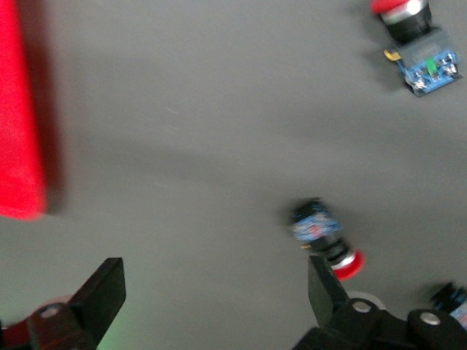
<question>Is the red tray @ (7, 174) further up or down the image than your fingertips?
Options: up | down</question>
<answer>up</answer>
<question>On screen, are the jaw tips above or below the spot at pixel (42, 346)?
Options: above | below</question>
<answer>above</answer>
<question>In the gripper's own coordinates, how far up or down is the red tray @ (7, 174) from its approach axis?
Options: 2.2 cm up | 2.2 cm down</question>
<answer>2.2 cm up</answer>
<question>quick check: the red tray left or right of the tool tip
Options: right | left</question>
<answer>left</answer>
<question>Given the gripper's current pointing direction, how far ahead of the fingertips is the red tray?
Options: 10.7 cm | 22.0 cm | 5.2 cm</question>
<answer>22.0 cm</answer>
